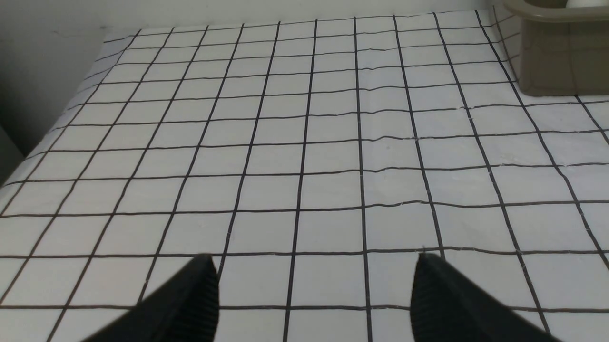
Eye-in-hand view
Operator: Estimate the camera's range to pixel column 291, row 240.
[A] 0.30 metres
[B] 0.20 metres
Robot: [A]
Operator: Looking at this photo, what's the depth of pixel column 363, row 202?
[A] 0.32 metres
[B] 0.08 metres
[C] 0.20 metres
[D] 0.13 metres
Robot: [A]
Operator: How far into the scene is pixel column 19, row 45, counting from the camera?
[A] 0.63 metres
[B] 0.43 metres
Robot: [A]
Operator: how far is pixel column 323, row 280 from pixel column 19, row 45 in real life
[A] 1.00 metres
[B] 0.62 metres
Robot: [B]
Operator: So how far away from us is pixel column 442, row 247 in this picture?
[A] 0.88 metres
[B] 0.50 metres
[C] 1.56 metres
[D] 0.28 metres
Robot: [D]
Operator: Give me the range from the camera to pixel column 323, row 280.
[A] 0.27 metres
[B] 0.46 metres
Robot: [A]
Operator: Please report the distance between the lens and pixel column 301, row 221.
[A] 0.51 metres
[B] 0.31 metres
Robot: [B]
